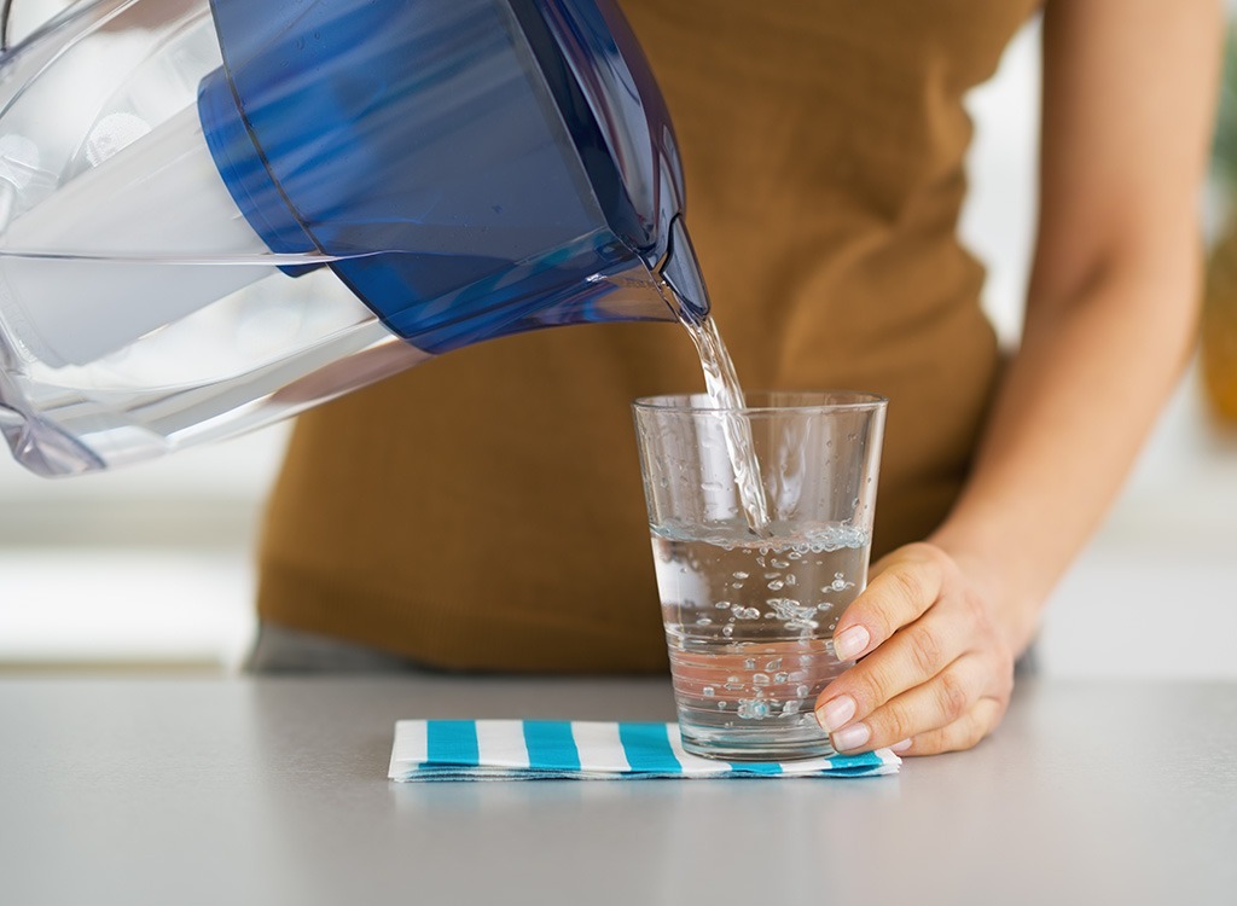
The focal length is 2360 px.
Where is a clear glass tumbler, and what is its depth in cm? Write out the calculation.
Position in the image: (758, 567)
Opposite edges: (744, 758), (767, 394)
Apparent span = sqrt((767 - 744)^2 + (758 - 394)^2) = 365 px
True span: about 12.2 cm
Distance = focal length * true span / apparent span = 2360 * 12.2 / 365 = 78.9 cm
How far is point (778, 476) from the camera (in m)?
0.783
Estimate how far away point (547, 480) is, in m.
1.077
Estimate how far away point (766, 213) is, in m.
1.064
